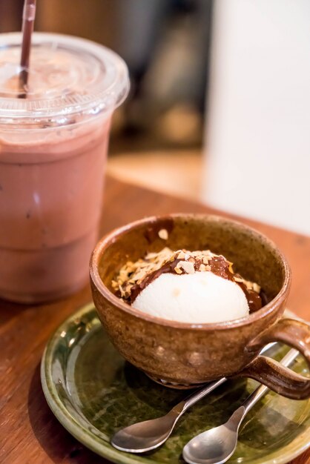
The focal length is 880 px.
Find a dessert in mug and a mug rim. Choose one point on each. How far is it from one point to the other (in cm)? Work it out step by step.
Dessert in mug: pixel (188, 287), depth ≈ 47.9 cm
Mug rim: pixel (179, 324), depth ≈ 43.8 cm
Offset across the image ≈ 1.7 cm
Depth offset = 47.9 - 43.8 = 4.1 cm
Total distance = √(offset across the image² + depth offset²) = √(1.7² + 4.1²) = 4.4 cm
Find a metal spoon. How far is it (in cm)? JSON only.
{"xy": [162, 424], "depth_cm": 45.6}
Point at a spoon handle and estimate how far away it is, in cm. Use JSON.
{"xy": [205, 390], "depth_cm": 47.7}
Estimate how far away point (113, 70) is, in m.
0.58
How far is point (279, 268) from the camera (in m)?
0.50
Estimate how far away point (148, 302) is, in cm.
48.2
